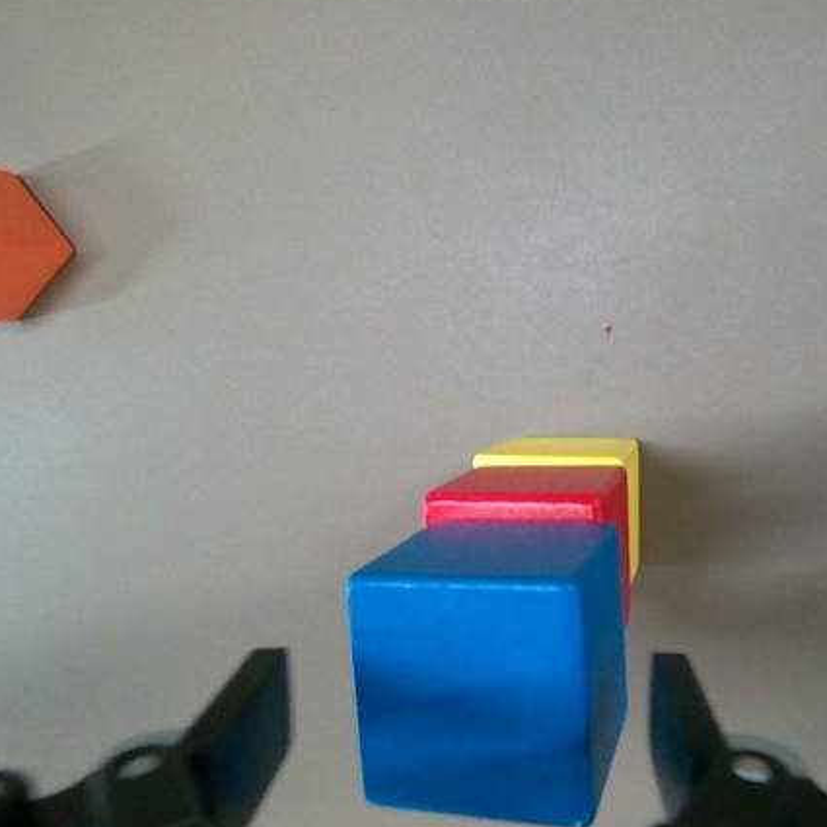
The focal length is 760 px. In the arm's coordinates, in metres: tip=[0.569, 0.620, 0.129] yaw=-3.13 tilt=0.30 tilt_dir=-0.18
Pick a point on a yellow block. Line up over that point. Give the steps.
Yellow block: pixel (545, 450)
Going straight down, the gripper lands at: (476, 683)
Offset right in the picture ≈ -0.011 m (as if seen from straight overhead; perspective puts the point's pixel right of the landing spot)
Offset up in the picture ≈ 0.039 m
Picture right, in the arm's axes = (cos(yaw), sin(yaw)) = (cos(-3.13), sin(-3.13)) = (-1.000, -0.012)
Picture up, in the arm's axes = (-sin(yaw), cos(yaw)) = (0.012, -1.000)
Move = offset right · picture right + offset up · picture up = -0.011 · (-1.000, -0.012) + 0.039 · (0.012, -1.000) = (0.011, -0.039) m
New position = tip + move = (0.569, 0.620) + (0.011, -0.039) = (0.580, 0.581) m
Distance to move = √(0.011² + (-0.039)²) = 0.041 m
Lined up before the move (within 0.02 m)? 0.041 ≥ 0.02, so no
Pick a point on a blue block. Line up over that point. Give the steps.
Blue block: pixel (485, 625)
Going straight down, the gripper lands at: (476, 683)
Offset right in the picture ≈ 0.009 m
Offset up in the picture ≈ 0.020 m
Picture right, in the arm's axes = (cos(yaw), sin(yaw)) = (cos(-3.13), sin(-3.13)) = (-1.000, -0.012)
Picture up, in the arm's axes = (-sin(yaw), cos(yaw)) = (0.012, -1.000)
Move = offset right · picture right + offset up · picture up = 0.009 · (-1.000, -0.012) + 0.020 · (0.012, -1.000) = (-0.009, -0.020) m
New position = tip + move = (0.569, 0.620) + (-0.009, -0.020) = (0.560, 0.600) m
Distance to move = √((-0.009)² + (-0.020)²) = 0.022 m
Lined up before the move (within 0.02 m)? 0.022 ≥ 0.02, so no
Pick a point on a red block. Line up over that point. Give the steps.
Red block: pixel (497, 493)
Going straight down, the gripper lands at: (476, 683)
Offset right in the picture ≈ -0.006 m (as if seen from straight overhead; perspective puts the point's pixel right of the landing spot)
Offset up in the picture ≈ 0.036 m
Picture right, in the arm's axes = (cos(yaw), sin(yaw)) = (cos(-3.13), sin(-3.13)) = (-1.000, -0.012)
Picture up, in the arm's axes = (-sin(yaw), cos(yaw)) = (0.012, -1.000)
Move = offset right · picture right + offset up · picture up = -0.006 · (-1.000, -0.012) + 0.036 · (0.012, -1.000) = (0.006, -0.036) m
New position = tip + move = (0.569, 0.620) + (0.006, -0.036) = (0.575, 0.584) m
Distance to move = √(0.006² + (-0.036)²) = 0.036 m
Lined up before the move (within 0.02 m)? 0.036 ≥ 0.02, so no
